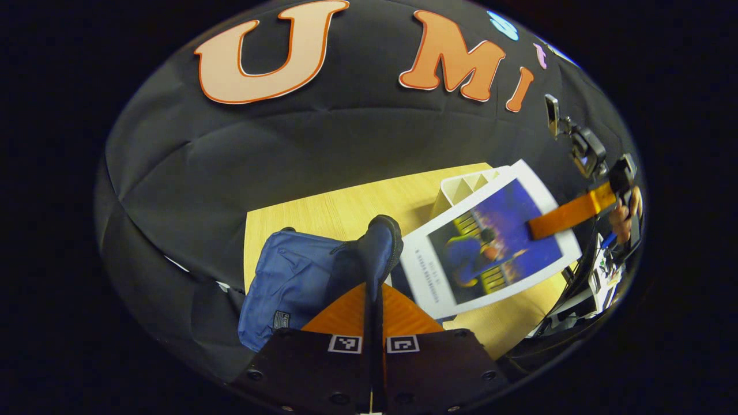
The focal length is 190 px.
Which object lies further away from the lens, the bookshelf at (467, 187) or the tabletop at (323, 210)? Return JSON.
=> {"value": "tabletop"}
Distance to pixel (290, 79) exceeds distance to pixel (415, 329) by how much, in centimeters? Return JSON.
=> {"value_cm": 18.2}
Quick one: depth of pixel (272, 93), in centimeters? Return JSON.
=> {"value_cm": 27.5}
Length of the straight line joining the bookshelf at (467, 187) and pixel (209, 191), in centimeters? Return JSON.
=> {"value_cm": 72.7}
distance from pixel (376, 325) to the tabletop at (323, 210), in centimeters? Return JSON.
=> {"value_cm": 54.2}
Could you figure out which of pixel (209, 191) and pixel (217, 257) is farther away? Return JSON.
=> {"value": "pixel (217, 257)"}
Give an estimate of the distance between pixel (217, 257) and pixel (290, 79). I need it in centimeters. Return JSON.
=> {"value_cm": 65.6}
